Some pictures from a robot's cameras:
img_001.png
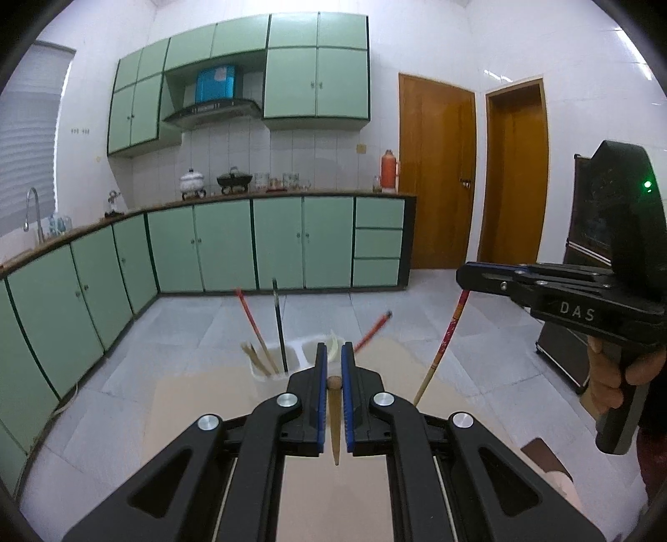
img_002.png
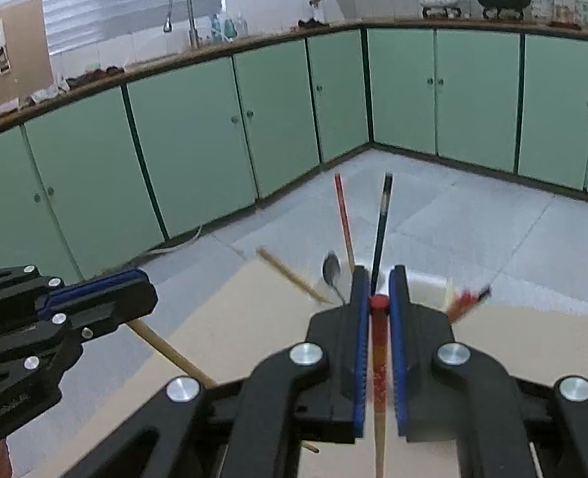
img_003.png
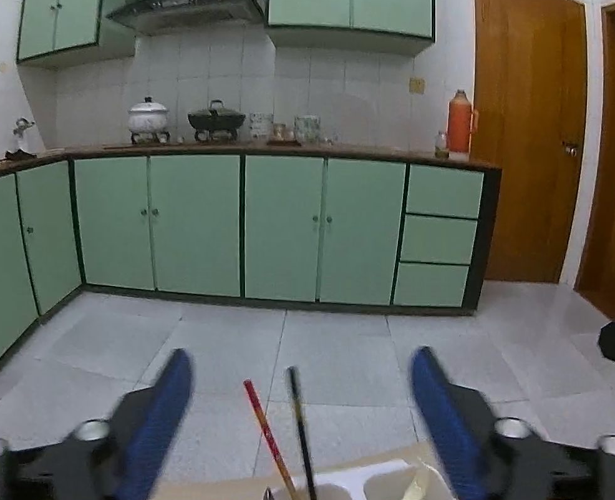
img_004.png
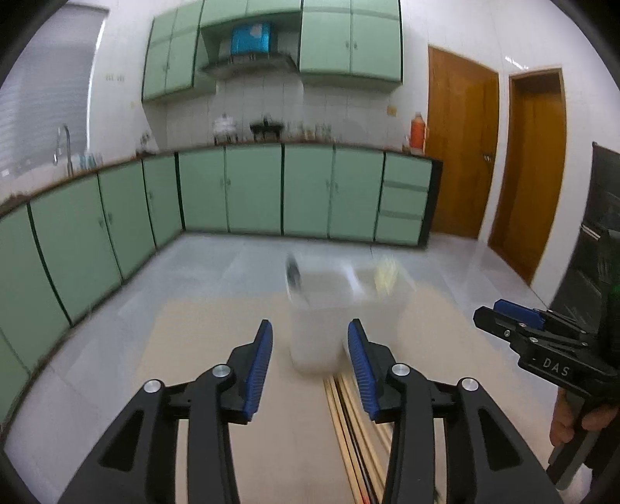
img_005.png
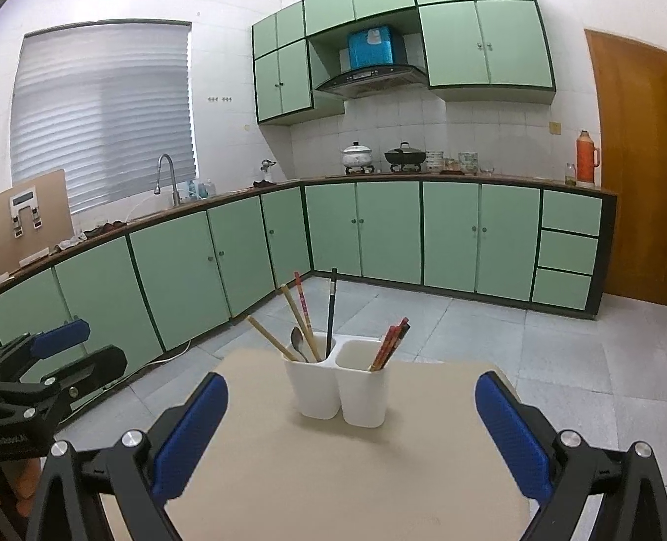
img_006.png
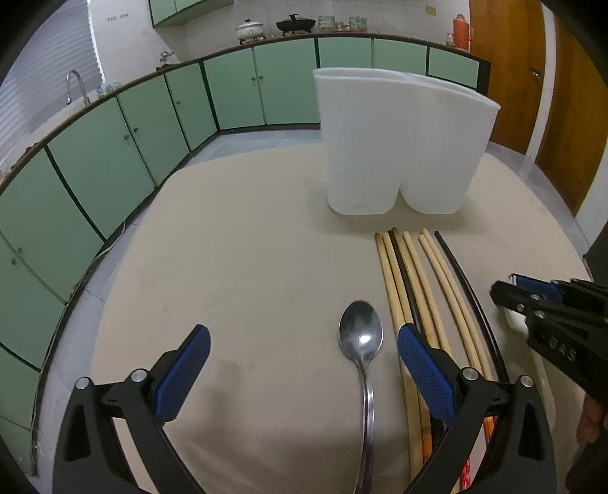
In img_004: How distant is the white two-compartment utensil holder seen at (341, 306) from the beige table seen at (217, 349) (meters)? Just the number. 0.20
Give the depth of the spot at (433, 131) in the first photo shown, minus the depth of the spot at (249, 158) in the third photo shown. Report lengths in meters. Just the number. 0.36
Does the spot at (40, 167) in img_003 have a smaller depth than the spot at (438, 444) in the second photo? nope
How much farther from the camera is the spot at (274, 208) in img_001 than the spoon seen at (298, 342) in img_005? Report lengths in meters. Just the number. 1.24
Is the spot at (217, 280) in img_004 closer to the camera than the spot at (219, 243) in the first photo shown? yep
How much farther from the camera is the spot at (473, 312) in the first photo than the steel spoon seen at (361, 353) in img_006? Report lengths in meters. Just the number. 1.58
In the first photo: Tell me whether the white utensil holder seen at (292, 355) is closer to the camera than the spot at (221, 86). yep
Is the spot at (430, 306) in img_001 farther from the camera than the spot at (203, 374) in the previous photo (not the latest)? yep
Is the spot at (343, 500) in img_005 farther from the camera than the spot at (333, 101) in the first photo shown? nope
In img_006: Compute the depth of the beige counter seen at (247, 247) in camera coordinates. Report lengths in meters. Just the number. 0.19
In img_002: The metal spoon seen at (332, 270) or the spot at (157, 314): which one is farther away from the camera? spot at (157, 314)
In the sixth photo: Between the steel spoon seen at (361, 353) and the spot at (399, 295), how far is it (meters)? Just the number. 0.05
